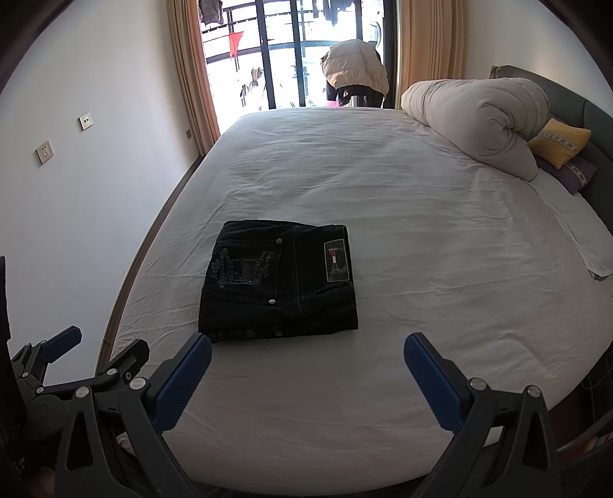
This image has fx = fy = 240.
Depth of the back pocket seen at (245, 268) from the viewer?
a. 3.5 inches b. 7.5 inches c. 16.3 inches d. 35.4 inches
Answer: c. 16.3 inches
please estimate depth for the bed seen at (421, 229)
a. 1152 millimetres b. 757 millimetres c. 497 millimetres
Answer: c. 497 millimetres
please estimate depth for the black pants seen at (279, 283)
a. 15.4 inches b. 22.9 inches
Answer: a. 15.4 inches
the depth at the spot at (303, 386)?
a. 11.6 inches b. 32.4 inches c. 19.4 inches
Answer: a. 11.6 inches
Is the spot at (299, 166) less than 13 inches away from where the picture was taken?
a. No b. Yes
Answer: a. No
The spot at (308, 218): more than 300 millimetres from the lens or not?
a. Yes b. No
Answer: a. Yes
